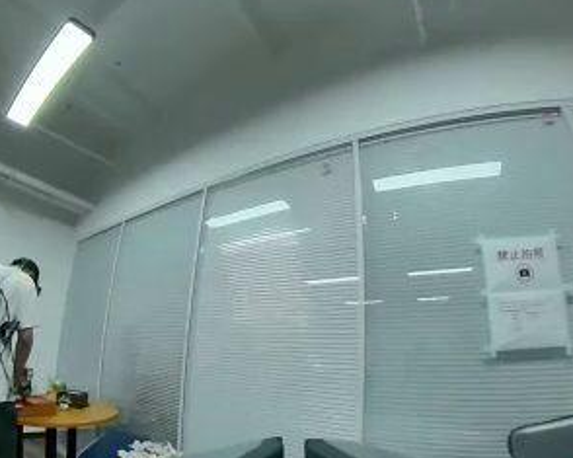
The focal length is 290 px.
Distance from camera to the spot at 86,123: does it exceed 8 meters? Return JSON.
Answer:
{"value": false}
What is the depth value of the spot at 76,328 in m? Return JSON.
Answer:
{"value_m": 2.6}
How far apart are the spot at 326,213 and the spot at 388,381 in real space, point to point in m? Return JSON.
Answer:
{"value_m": 0.9}
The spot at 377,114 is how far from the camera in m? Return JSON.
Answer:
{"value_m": 1.7}
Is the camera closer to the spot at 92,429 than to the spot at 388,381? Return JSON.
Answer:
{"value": false}
